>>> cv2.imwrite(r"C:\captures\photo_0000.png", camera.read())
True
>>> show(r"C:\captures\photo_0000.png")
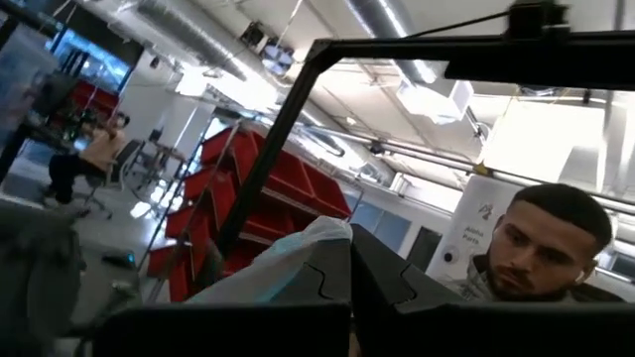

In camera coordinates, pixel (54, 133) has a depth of 299 centimeters.
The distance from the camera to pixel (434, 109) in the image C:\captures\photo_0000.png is 283 centimeters.
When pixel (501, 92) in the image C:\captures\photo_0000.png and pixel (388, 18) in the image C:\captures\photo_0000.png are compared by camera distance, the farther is pixel (501, 92) in the image C:\captures\photo_0000.png.
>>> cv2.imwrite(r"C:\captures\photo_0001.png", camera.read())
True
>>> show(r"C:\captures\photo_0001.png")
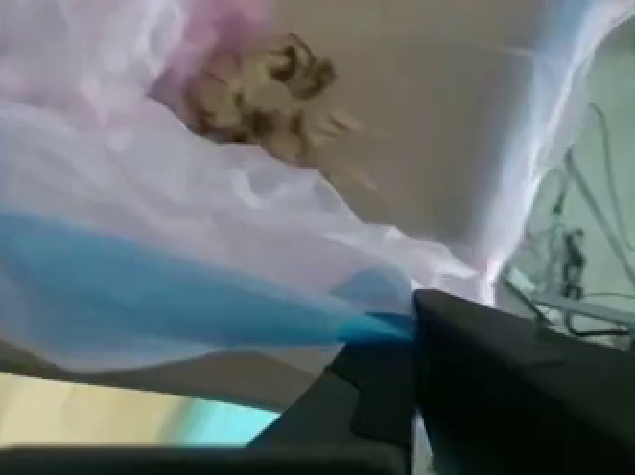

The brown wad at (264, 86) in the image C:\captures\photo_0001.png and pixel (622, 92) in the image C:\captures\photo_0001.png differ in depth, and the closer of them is the brown wad at (264, 86) in the image C:\captures\photo_0001.png.
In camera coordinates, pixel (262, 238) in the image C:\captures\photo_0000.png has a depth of 220 centimeters.
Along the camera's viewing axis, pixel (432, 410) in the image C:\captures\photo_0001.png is 9 centimeters out.
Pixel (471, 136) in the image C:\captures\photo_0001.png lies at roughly 23 centimeters from the camera.
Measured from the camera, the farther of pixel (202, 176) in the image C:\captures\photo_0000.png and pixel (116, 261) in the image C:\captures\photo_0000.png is pixel (202, 176) in the image C:\captures\photo_0000.png.
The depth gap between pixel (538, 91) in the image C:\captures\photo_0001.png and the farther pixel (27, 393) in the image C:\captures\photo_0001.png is 15 centimeters.
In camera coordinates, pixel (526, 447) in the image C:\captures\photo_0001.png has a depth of 6 centimeters.
